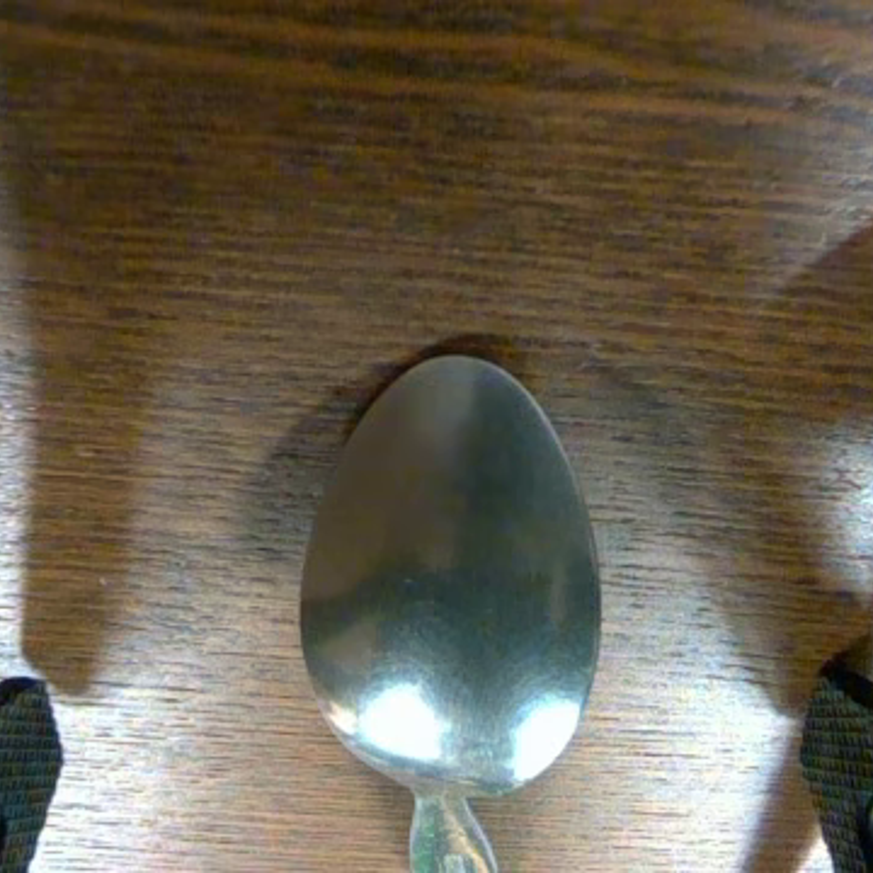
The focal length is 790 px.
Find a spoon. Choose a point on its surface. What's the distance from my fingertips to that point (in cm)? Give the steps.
Where the fingertips would meet: pixel (428, 717), depth ≈ 9.5 cm
Spoon: pixel (452, 590), depth ≈ 7.0 cm
Ahead = object depth − fingertip depth = 7.0 − 9.5 = -2.5 cm
Right of the fingertips ≈ 0.2 cm
Down from the fingertips ≈ -2.0 cm
Total distance = √(ahead² + right² + down²) = √((-2.5)² + 0.2² + (-2.0)²) = 3.2 cm
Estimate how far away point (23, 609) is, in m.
0.089
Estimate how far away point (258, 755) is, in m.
0.106
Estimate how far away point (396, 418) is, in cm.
6.9
